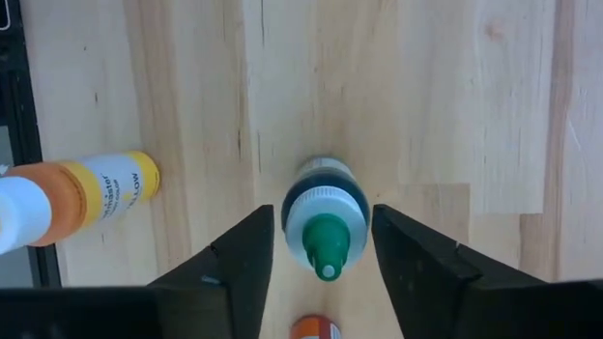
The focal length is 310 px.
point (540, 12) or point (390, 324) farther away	Point (390, 324)
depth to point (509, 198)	190 mm
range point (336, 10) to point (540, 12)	114 mm
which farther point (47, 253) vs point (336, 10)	Point (47, 253)
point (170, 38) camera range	189 mm
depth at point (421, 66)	183 mm
